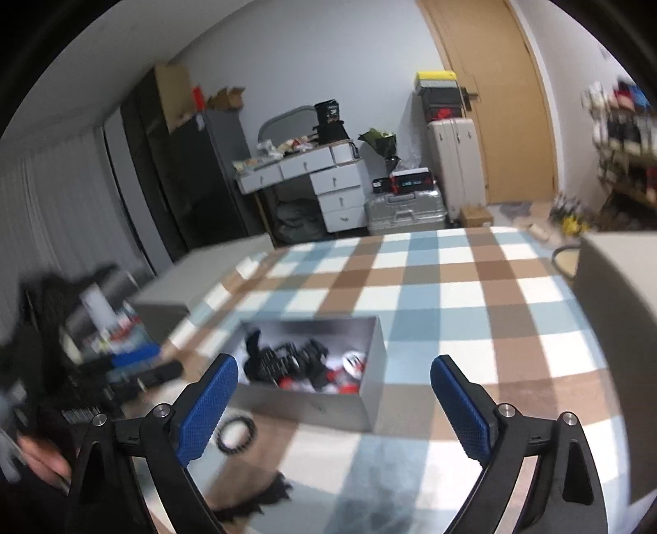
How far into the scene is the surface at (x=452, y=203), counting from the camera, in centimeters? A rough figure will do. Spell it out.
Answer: one hundred forty-five centimetres
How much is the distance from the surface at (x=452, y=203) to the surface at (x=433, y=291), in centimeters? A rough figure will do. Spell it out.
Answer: one hundred thirty-six centimetres
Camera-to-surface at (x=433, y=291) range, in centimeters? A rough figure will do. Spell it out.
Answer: thirty-six centimetres
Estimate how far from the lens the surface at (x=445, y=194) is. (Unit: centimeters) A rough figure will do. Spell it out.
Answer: one hundred forty-five centimetres
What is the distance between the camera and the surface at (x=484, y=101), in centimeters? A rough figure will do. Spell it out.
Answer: one hundred thirty-six centimetres
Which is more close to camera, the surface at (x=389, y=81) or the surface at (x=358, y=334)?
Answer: the surface at (x=358, y=334)
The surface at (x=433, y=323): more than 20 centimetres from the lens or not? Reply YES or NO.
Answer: YES
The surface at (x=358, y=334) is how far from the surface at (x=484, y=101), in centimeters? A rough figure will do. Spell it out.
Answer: two hundred twenty centimetres
